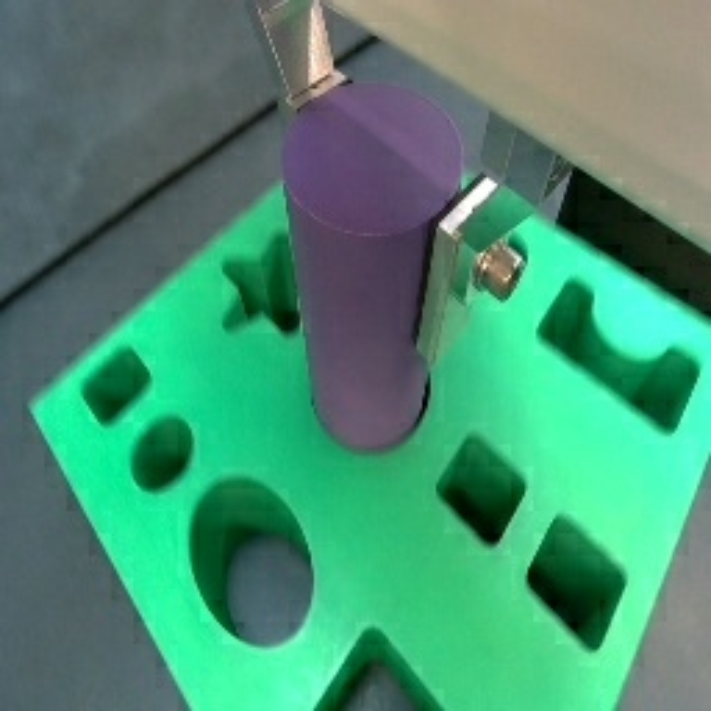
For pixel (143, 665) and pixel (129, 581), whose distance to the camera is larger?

Pixel (143, 665)

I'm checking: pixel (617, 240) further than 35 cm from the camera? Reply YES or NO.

NO

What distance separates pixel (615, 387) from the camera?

20.5 cm

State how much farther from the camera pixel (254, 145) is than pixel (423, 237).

25.6 cm

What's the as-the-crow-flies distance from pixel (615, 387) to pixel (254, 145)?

29.5 cm

